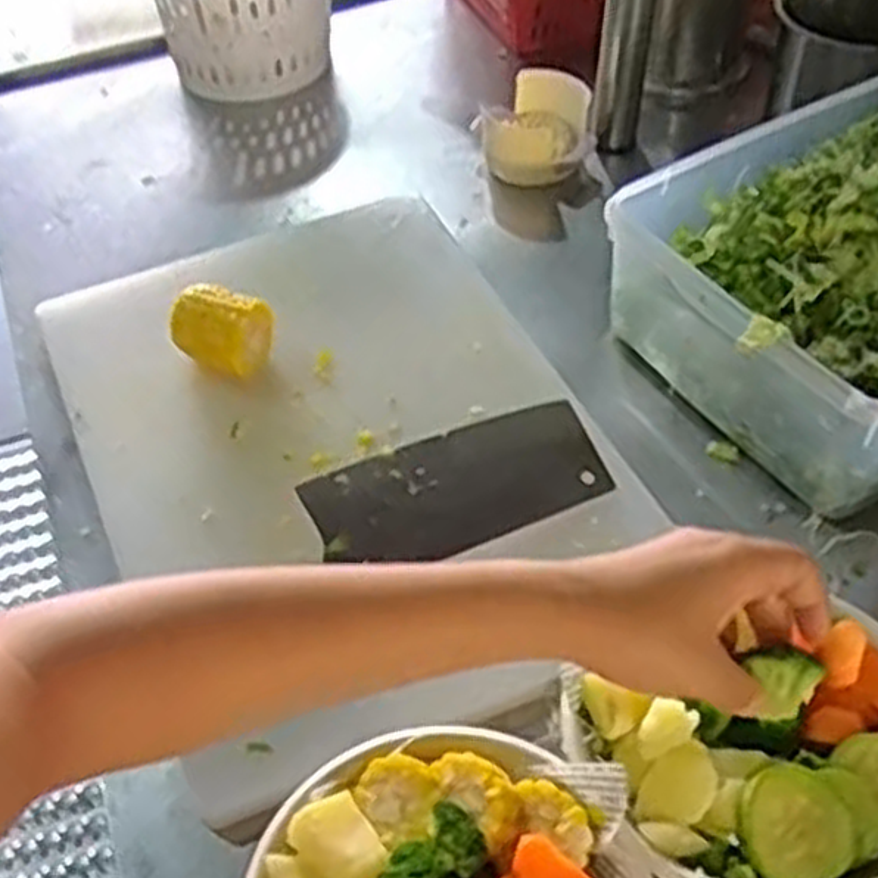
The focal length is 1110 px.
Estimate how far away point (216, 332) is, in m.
0.734
